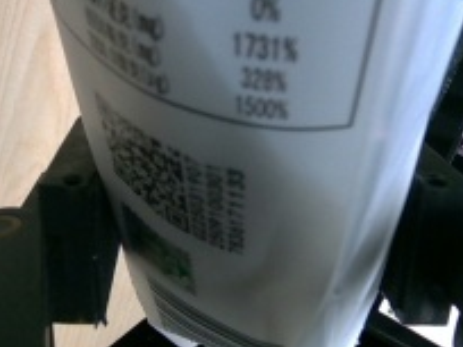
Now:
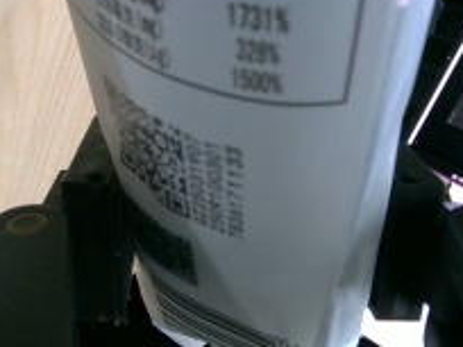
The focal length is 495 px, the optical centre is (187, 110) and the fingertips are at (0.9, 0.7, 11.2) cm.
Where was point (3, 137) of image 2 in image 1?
[47, 153]
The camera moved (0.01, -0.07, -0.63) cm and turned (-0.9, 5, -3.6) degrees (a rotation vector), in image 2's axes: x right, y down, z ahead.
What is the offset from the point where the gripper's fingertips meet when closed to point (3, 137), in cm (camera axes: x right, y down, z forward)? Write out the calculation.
Match in image 1: (47, 153)
Lens distortion: small
Without the rotation = (47, 153) rotated by (0.9, -5, 3.6) degrees = (-3, 136)
Shift in x = -3 - 3 = -6 px, too small to triangulate
Depth ~ 27.2 cm
Right of the camera = (x - centre x) * depth / focal length = (3 - 187) * 27.2 / 495 = -10.1 cm
Down from the camera = (y - centre y) * depth / focal length = (137 - 110) * 27.2 / 495 = 1.5 cm
From the fingertips = (right, down, depth) - fingertips = (-10.1, 1.5, 27.2) - (0.9, 0.7, 11.2) = (-11.0, 0.8, 16.0) cm
Between the fingers? no
